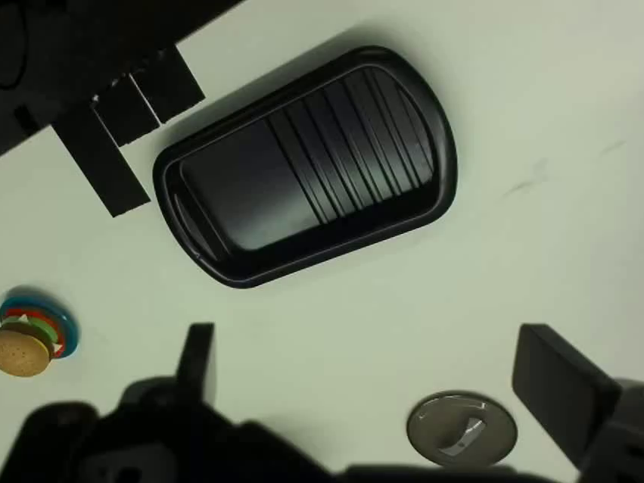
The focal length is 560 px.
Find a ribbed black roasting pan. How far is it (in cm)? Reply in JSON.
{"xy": [312, 166], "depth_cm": 48.4}
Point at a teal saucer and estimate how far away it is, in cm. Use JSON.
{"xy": [70, 334], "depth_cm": 66.0}
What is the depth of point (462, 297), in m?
0.523
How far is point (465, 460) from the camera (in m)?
0.615
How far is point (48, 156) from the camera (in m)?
0.551
